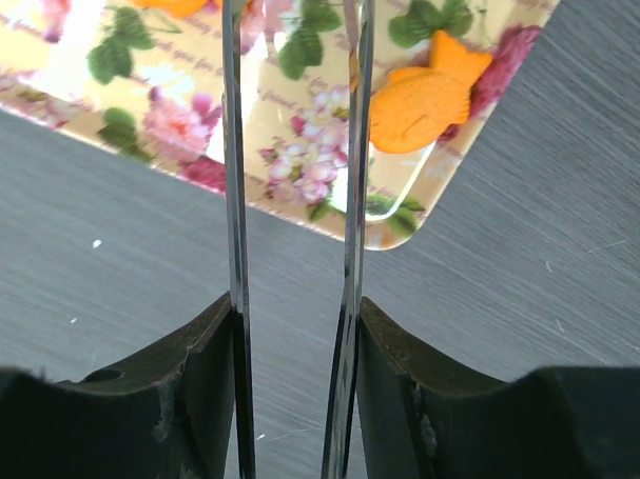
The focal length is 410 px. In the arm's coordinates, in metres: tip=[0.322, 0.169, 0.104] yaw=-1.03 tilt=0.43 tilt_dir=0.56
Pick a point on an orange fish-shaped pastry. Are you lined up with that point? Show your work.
Orange fish-shaped pastry: at (423, 100)
Going straight down, the gripper lands at: (300, 228)
Error right in the image ≈ 0.055 m
Error up in the image ≈ 0.064 m
Image right, in the arm's axes = (cos(yaw), sin(yaw)) = (cos(-1.03), sin(-1.03)) = (0.515, -0.857)
Image up, in the arm's axes = (-sin(yaw), cos(yaw)) = (0.857, 0.515)
Move = error right × image right + error up × image up = 0.055 × (0.515, -0.857) + 0.064 × (0.857, 0.515) = (0.083, -0.014) m
New position = tip + move = (0.322, 0.169) + (0.083, -0.014) = (0.405, 0.155) m
Distance to move = √(0.083² + (-0.014)²) = 0.084 m
Lined up (within 0.02 m)? 0.084 ≥ 0.02, so no
